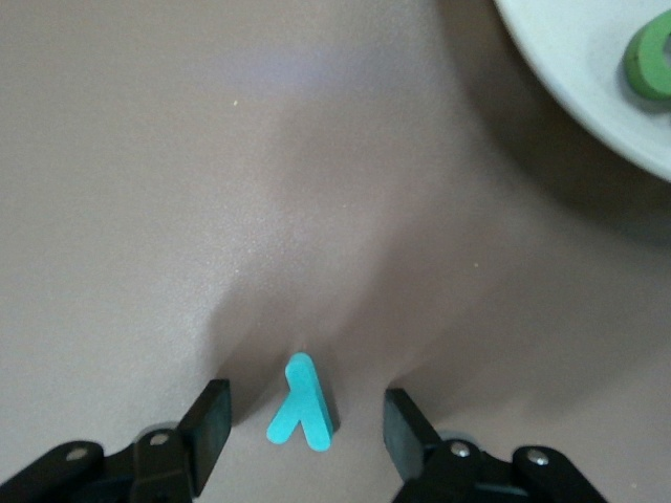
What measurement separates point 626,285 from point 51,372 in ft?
0.702

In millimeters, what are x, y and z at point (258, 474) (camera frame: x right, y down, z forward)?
(-31, 86, 157)

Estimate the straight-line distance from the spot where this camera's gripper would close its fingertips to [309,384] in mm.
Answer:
26

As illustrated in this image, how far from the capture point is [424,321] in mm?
143

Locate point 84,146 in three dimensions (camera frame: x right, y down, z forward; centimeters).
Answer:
(-9.1, -3.8, 14.4)

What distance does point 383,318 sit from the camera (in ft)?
0.472

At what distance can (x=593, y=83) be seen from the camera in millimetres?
120

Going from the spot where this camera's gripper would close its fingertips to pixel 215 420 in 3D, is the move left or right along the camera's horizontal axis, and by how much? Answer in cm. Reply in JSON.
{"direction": "left", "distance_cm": 3.1}

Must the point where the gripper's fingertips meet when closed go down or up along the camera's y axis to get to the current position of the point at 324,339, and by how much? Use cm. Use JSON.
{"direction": "up", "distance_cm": 2.9}

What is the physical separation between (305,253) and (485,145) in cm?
7.0

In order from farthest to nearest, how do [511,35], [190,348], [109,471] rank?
[190,348] → [511,35] → [109,471]

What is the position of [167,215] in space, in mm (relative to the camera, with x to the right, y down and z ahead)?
(-61, -14, 145)

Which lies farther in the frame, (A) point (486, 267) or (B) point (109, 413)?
(B) point (109, 413)

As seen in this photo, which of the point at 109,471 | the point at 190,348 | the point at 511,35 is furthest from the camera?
the point at 190,348

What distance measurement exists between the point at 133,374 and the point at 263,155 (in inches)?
3.85

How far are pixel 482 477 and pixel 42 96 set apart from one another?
186 millimetres

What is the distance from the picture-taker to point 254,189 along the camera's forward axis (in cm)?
14.1

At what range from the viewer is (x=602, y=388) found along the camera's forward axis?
0.462ft

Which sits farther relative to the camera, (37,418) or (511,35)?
(37,418)

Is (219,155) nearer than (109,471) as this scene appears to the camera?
No

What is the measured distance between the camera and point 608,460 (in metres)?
0.144

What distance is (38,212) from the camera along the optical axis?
0.489ft

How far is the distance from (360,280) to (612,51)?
10.5 centimetres

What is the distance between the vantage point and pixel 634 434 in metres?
0.142

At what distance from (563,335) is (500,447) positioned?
4.7 centimetres

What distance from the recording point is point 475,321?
14.1 centimetres

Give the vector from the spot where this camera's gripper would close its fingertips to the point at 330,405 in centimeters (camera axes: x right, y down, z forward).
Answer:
(0.8, -0.3, -1.3)
